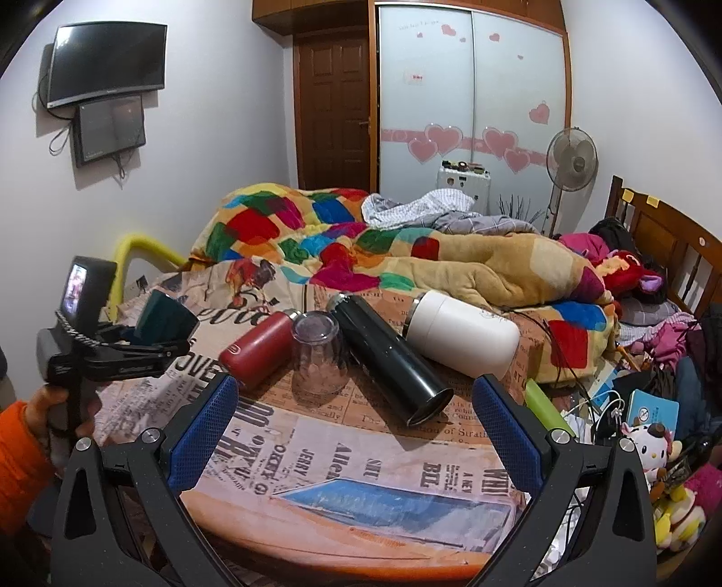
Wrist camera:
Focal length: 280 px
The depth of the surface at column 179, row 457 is 6.3 cm.
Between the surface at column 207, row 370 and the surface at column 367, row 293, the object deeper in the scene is the surface at column 367, row 293.
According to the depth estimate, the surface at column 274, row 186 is 103.5 cm from the camera.
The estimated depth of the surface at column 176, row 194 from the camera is 135.6 cm.
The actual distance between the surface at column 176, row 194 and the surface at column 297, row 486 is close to 171.1 cm.
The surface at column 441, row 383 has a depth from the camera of 26.4 cm.
